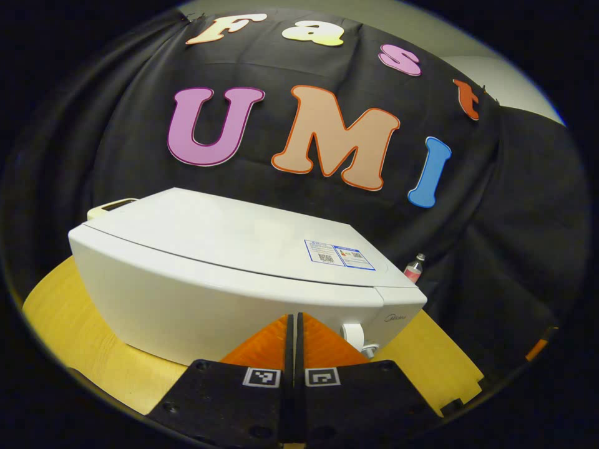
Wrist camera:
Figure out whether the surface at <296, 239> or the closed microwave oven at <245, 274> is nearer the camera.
The closed microwave oven at <245, 274> is nearer.

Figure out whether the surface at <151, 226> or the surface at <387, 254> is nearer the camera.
The surface at <151, 226> is nearer.

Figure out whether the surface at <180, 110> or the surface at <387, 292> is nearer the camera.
The surface at <387, 292> is nearer.

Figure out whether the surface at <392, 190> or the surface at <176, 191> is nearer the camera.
The surface at <176, 191> is nearer.

